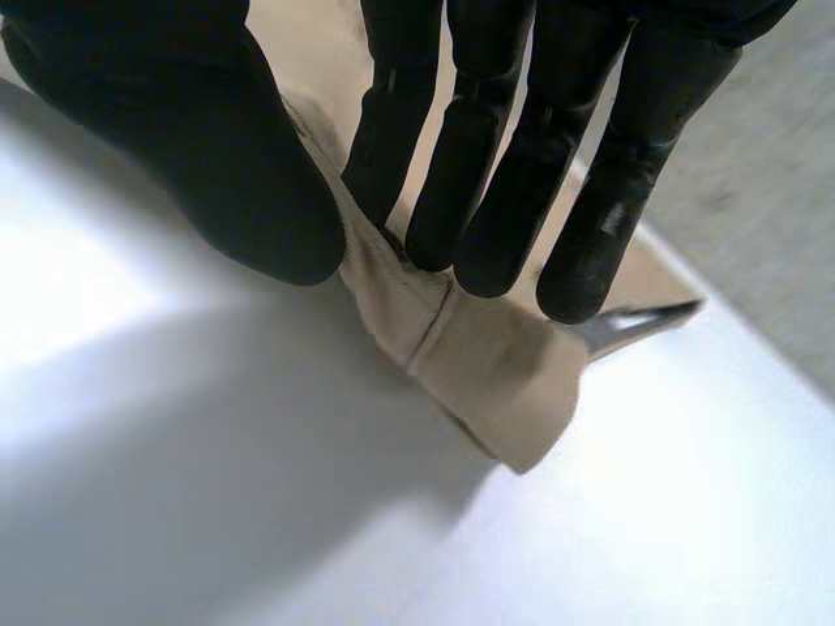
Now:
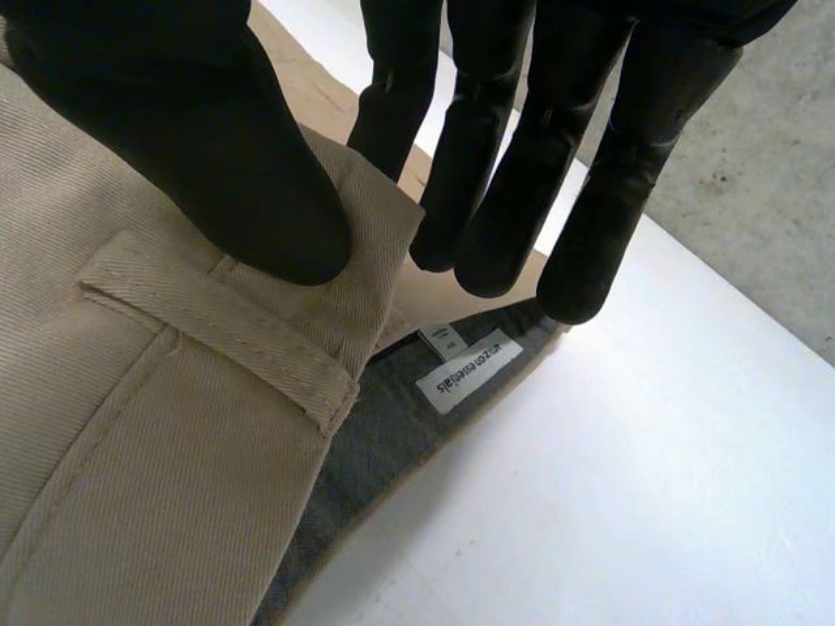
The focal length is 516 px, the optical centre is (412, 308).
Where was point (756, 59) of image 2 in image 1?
[762, 84]
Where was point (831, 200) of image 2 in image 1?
[823, 224]
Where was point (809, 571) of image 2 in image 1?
[792, 566]
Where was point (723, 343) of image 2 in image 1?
[715, 352]
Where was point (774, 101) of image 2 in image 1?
[776, 125]
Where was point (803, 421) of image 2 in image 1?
[786, 431]
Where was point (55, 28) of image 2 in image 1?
on the gripper
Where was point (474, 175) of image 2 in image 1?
on the gripper
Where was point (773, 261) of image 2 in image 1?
[763, 279]
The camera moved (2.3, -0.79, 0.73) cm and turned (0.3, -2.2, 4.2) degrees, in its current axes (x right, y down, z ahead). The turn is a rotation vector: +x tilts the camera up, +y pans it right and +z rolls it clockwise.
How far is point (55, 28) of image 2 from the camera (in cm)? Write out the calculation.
Same point in image 1: it moves with the camera, so can't triangulate
Estimated depth ≈ 5.2 cm
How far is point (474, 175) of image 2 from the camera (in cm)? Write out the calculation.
Same point in image 1: it moves with the camera, so can't triangulate
Estimated depth ≈ 14.0 cm
